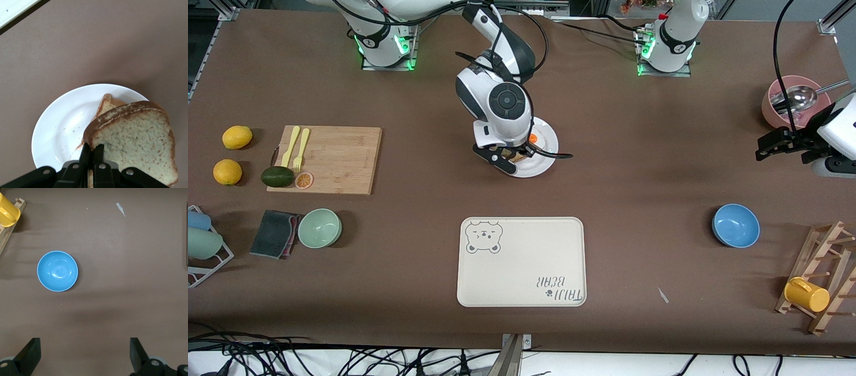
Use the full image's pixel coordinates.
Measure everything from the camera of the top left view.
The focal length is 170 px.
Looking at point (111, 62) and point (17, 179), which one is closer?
point (17, 179)

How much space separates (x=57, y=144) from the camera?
296 millimetres

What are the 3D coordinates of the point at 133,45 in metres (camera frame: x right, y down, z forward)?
(0.063, -0.079, 0.265)

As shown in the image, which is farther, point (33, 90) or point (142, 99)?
point (33, 90)

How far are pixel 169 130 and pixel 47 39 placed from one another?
0.702 ft

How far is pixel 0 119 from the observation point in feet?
0.956

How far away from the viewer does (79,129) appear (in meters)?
0.296

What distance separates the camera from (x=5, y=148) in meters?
0.306

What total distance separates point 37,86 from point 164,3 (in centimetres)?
24.1

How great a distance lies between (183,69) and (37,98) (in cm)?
25.4

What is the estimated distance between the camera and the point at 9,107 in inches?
11.26

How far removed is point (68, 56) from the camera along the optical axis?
10.50 inches

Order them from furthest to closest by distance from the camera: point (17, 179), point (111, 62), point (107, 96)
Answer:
point (111, 62) → point (107, 96) → point (17, 179)

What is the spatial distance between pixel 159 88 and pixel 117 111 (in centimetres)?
16.2

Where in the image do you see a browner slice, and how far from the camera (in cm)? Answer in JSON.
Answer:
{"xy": [106, 102], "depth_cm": 24.6}

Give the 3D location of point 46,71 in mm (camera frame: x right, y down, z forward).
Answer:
(-75, -36, 272)

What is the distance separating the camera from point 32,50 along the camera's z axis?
10.36 inches

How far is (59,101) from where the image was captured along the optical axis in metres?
0.253

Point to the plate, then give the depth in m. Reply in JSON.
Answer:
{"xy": [61, 123], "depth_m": 0.284}
